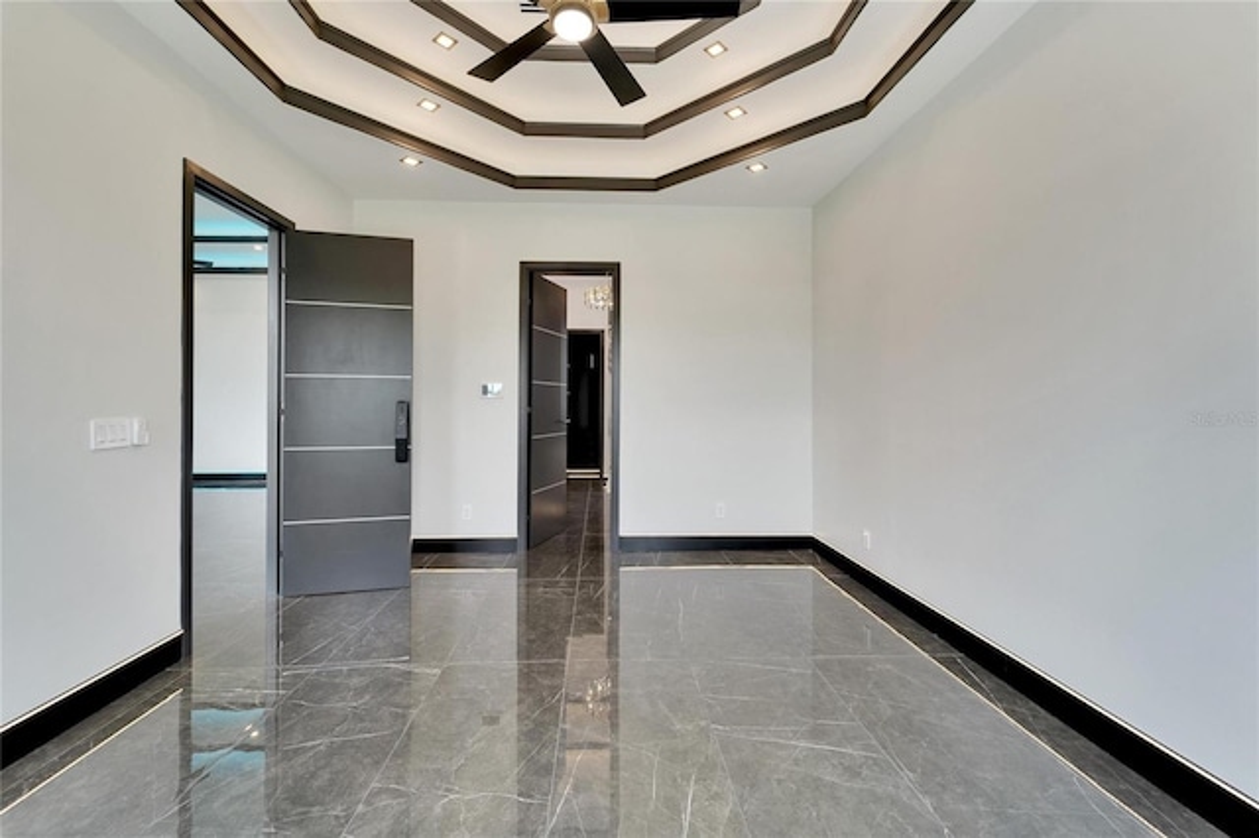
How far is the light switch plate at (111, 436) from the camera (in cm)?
225.0
